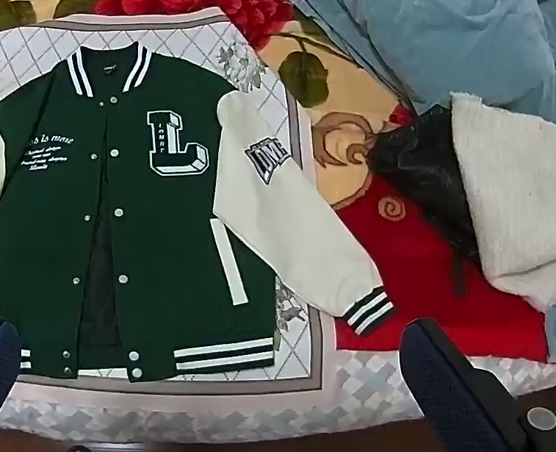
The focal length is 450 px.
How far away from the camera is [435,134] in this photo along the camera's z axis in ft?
2.54

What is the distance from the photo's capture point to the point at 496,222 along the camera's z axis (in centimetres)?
71.1

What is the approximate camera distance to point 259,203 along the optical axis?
0.74m

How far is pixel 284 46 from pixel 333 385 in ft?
2.28

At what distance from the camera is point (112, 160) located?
0.73 metres

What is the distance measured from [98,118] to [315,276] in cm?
47.5

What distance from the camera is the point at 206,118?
0.79 m

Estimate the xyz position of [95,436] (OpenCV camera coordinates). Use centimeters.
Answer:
(-27.0, 33.7, 60.8)

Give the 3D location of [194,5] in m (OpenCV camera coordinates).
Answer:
(-0.180, -0.505, 0.931)

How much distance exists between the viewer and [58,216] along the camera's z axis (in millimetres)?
670

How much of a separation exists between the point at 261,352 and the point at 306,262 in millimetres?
161

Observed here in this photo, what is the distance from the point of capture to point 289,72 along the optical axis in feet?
2.98

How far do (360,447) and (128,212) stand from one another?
827 mm

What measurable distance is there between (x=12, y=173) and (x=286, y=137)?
507 millimetres

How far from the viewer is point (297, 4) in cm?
96.8

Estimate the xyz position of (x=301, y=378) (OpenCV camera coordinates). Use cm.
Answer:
(4.0, 22.9, 65.0)

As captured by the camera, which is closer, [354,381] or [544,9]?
[354,381]

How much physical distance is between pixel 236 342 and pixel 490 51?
0.68 metres

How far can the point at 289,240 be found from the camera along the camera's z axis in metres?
0.73
